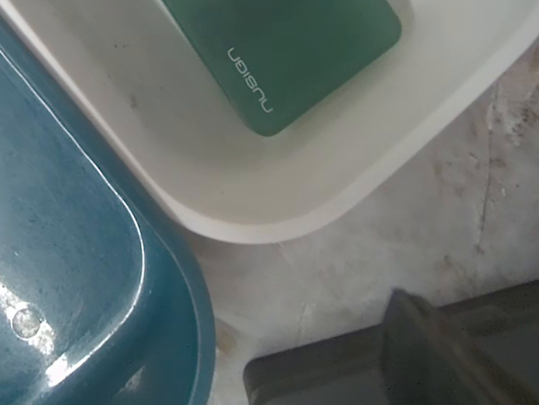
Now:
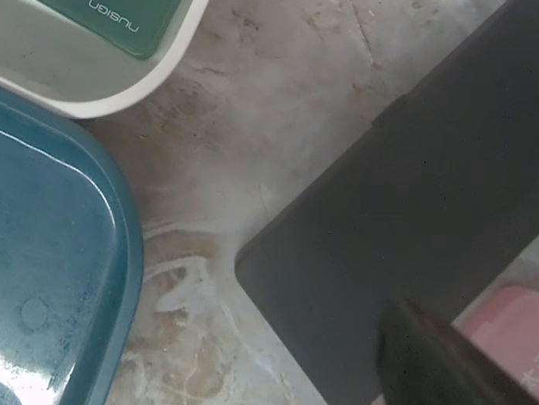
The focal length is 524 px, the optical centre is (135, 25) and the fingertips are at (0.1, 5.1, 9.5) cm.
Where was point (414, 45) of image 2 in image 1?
[527, 247]
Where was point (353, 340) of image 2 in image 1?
out of view
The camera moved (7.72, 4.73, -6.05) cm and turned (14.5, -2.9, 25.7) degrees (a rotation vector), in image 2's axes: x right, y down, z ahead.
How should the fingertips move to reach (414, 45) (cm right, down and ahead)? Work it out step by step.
Same point in image 1: (527, 247)
Lens distortion: small
Corrected for the turn = (527, 247) rotated by (-14.5, 2.9, -25.7) degrees = (714, 191)
Shift in x = 714 − 414 = 300 px
Pixels from centre = 714 − 135 = 579 px
Depth = (focal length × move right − pixels from centre × move ahead) ÷ shift = (524 × 7.72 − 579 × (-6.05)) ÷ 300 = (4045.28 − (-3502.95)) ÷ 300 = 7548.23 ÷ 300 = 25.2 cm
Right of the camera = (x − centre x) × depth ÷ focal length = (414 − 135) × 25.2 ÷ 524 = 13.4 cm
Down from the camera = (y − centre y) × depth ÷ focal length = (45 − 25) × 25.2 ÷ 524 = 1.0 cm
Offset = (right, down, depth) − fingertips = (13.4, 1.0, 25.2) − (0.1, 5.1, 9.5) = (13.3, -4.1, 15.7) cm
Is that point where the fingertips would close? no
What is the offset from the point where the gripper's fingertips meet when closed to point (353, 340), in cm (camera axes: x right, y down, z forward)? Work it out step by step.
Same point in image 1: out of view, so can't triangulate
Estimated depth ≈ 21.1 cm
Right of the camera ≈ 8.8 cm
Down from the camera ≈ 11.8 cm
Offset = (right, down, depth) − fingertips = (8.8, 11.8, 21.1) − (0.1, 5.1, 9.5) = (8.7, 6.7, 11.6) cm
Is that point where the fingertips would close? no
